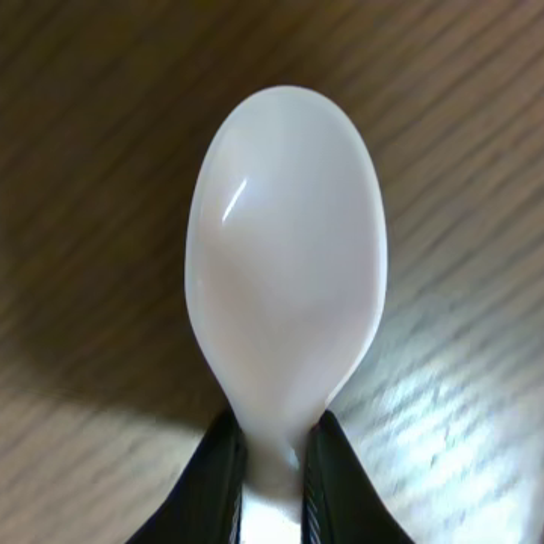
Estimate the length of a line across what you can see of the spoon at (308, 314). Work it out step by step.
Actual size ~ 3.3 cm
Opposite edges: (189, 311), (380, 316)
Size in the image = sqrt((380 - 189)**2 + (316 - 311)**2) = 191 px
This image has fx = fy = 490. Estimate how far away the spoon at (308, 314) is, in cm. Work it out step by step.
Depth = focal length * actual size / size in the image = 490 * 3.3 / 191 = 8.5 cm
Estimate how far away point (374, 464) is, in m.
0.103
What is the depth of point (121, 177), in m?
0.085
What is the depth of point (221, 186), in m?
0.080
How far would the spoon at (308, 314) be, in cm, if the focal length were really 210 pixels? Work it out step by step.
Depth = focal length * actual size / size in the image = 210 * 3.3 / 191 = 3.6 cm
